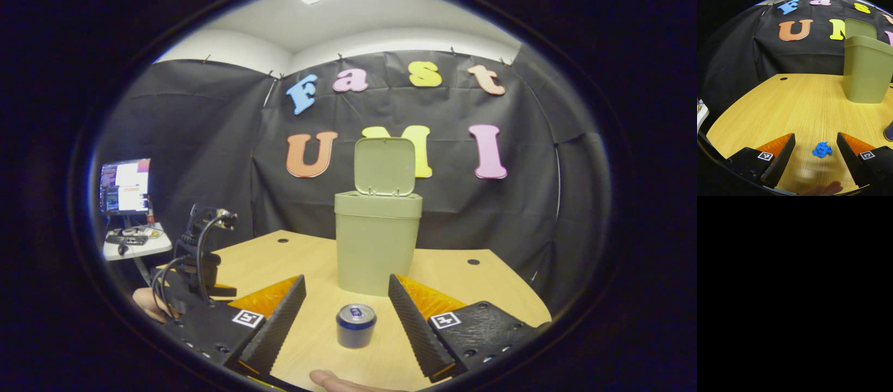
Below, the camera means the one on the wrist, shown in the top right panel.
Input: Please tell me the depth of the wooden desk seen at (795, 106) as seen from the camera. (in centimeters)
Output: 29.0 centimeters
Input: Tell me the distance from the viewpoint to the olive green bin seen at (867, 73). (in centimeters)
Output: 19.1 centimeters
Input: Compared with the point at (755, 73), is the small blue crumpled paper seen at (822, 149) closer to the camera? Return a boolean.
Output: True
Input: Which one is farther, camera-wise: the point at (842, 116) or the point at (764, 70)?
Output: The point at (764, 70)
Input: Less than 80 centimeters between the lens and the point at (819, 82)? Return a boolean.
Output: True
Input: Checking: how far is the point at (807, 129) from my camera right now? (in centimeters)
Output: 20.0 centimeters
